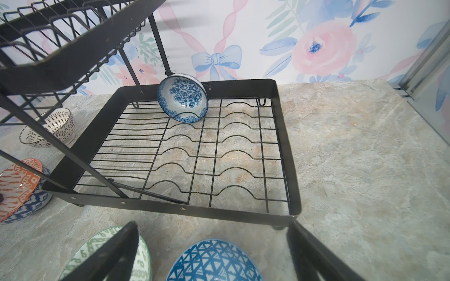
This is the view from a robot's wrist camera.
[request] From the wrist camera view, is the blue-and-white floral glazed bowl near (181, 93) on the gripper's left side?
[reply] yes
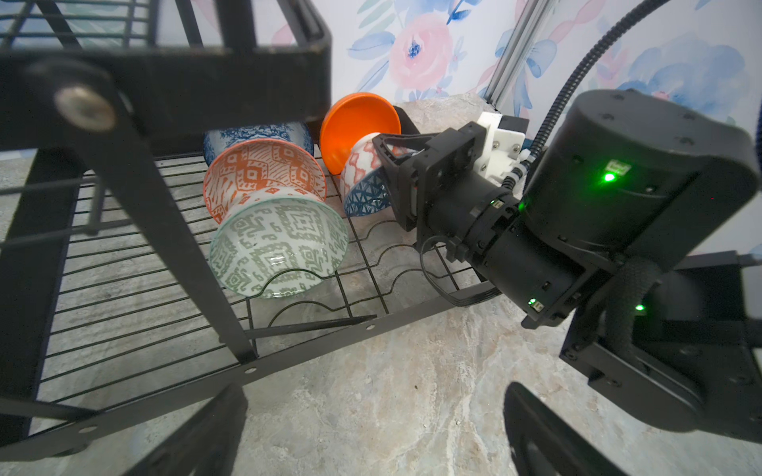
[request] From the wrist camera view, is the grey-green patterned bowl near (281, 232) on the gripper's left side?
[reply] yes
